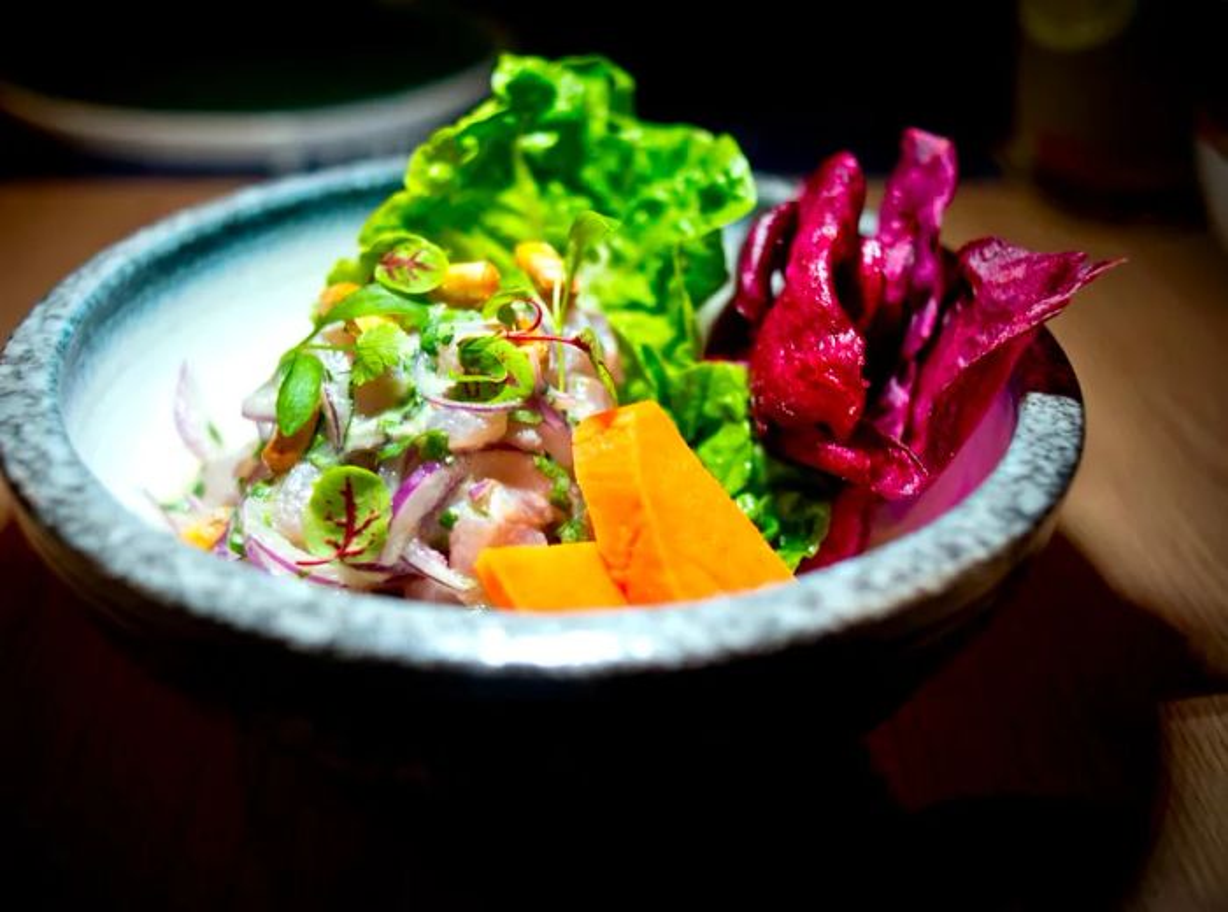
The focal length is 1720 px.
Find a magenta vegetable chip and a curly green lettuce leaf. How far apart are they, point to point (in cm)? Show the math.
Magenta vegetable chip: pixel (881, 330), depth ≈ 32.8 cm
Curly green lettuce leaf: pixel (567, 178), depth ≈ 36.2 cm
Difference across the image ≈ 7.0 cm
Depth difference = 36.2 − 32.8 = 3.4 cm
Total distance = √(difference across the image² + depth difference²) = √(7.0² + 3.4²) = 7.8 cm
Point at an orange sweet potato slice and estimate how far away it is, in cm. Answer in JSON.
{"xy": [663, 513], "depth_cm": 27.3}
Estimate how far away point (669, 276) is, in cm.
35.4
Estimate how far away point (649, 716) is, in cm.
23.6
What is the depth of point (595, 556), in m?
0.28
